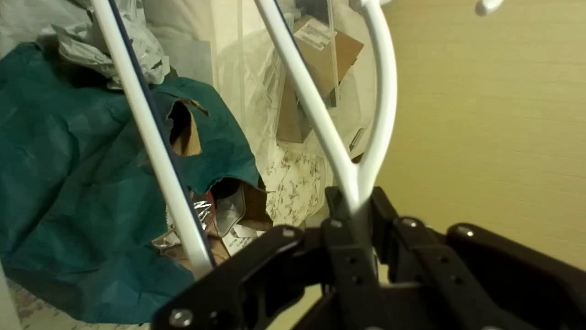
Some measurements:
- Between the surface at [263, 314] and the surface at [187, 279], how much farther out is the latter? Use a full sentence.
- How much farther the surface at [187, 279] is than the surface at [263, 314] from the camera: 30.5 centimeters.
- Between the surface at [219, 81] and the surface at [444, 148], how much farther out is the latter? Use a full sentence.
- How much farther the surface at [444, 148] is than the surface at [219, 81] from the camera: 86.2 centimeters.
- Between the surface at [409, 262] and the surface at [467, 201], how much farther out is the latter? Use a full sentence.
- How much farther the surface at [467, 201] is than the surface at [409, 262] from the camera: 138.9 centimeters.
